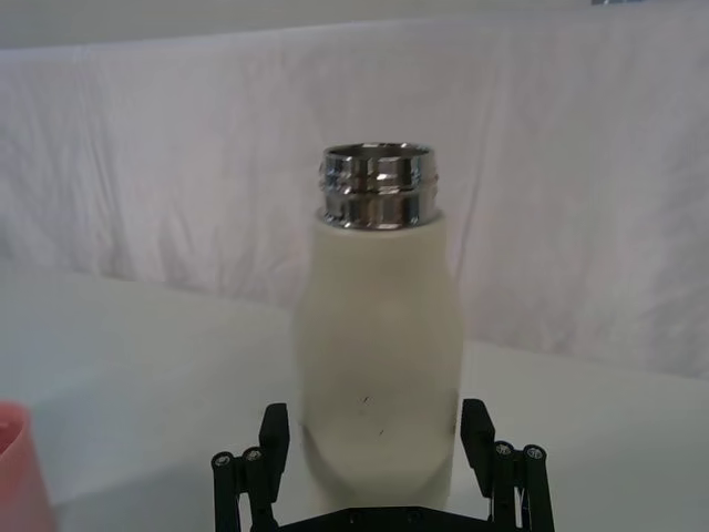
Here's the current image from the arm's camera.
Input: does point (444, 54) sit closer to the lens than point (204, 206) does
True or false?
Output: True.
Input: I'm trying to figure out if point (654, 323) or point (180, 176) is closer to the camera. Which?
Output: point (654, 323)
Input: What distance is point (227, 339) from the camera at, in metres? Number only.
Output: 0.463
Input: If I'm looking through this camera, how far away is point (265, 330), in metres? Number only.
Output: 0.478
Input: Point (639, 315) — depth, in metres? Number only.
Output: 0.439
